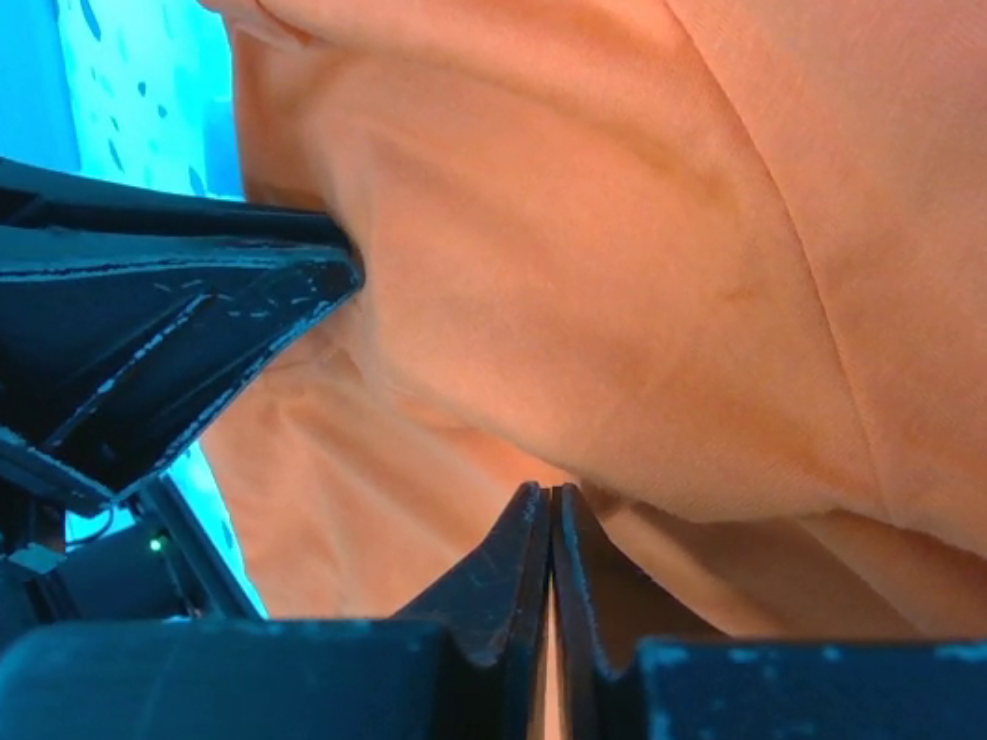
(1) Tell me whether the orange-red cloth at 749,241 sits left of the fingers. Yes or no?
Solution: No.
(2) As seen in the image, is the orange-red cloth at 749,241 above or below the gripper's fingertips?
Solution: Above.
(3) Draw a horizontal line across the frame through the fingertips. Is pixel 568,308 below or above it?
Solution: Above.
